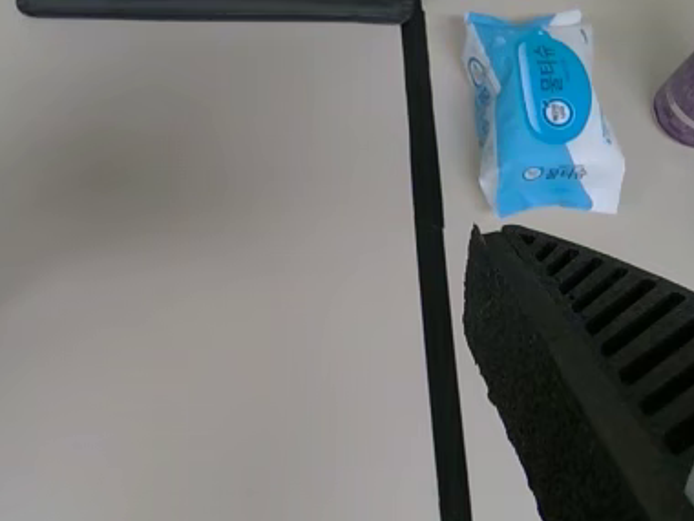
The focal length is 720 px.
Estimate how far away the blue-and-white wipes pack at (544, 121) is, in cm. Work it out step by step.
Actual span ≈ 12.5 cm
Opposite edges: (530, 21), (557, 206)
Apparent span = √((557 − 530)² + (206 − 21)²) = 187 px
Distance from the camera = focal length × actual span / apparent span = 720 × 12.5 / 187 = 48.1 cm
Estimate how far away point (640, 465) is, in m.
0.068
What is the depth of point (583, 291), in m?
0.094
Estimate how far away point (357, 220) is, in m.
0.471
